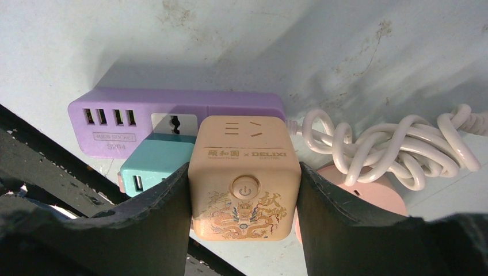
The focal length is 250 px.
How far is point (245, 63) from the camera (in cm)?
18.9
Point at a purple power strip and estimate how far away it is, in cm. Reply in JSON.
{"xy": [109, 138], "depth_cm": 18.7}
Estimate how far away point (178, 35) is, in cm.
18.0
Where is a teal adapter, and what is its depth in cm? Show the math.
Position in the image: (163, 152)
Edges: (120, 184), (186, 135)
Apparent size = sqrt((186 - 120)^2 + (184 - 135)^2) = 82 px
Physical size ≈ 5.4 cm
Distance = focal length * physical size / apparent size = 250 * 5.4 / 82 = 16.5 cm
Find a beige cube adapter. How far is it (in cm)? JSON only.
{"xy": [244, 172], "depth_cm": 11.6}
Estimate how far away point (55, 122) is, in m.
0.216
